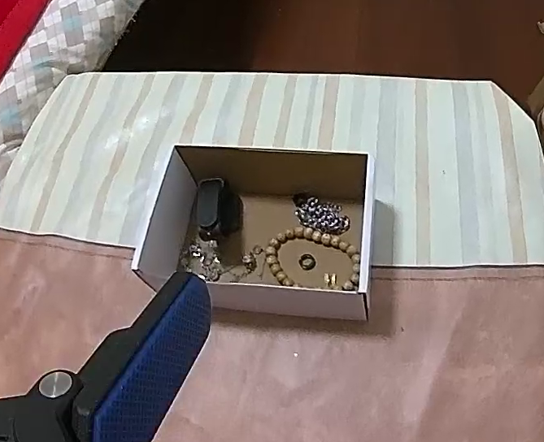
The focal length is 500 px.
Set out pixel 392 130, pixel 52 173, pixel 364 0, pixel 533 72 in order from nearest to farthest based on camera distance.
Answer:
pixel 392 130 → pixel 52 173 → pixel 533 72 → pixel 364 0

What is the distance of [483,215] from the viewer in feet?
1.360

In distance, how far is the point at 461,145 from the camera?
450 millimetres

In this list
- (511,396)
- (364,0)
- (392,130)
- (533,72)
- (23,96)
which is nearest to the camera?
(511,396)

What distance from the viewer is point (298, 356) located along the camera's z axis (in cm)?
39.4

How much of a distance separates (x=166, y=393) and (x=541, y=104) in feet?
2.988

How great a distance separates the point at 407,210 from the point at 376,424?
0.621 feet

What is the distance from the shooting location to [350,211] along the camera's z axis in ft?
1.450

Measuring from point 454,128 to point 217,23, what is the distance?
978 mm

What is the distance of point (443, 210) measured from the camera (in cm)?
42.6

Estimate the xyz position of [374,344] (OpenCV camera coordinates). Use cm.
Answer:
(7.7, 10.0, 38.6)

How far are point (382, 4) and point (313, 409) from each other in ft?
3.699

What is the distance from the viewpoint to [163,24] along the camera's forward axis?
4.289ft

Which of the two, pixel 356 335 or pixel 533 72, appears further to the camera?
pixel 533 72

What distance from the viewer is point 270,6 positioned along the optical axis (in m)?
1.271

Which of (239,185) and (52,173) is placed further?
(52,173)

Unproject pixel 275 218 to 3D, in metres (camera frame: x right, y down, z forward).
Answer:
(0.003, -0.003, 0.454)

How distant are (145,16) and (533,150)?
121.6cm

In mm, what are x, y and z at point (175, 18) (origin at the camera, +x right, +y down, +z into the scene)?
(-295, -544, 1314)

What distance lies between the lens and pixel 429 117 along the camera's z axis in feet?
1.554

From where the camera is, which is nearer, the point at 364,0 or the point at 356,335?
the point at 356,335

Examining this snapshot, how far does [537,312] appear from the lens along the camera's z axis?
36.5 centimetres

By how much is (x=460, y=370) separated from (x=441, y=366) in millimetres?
15
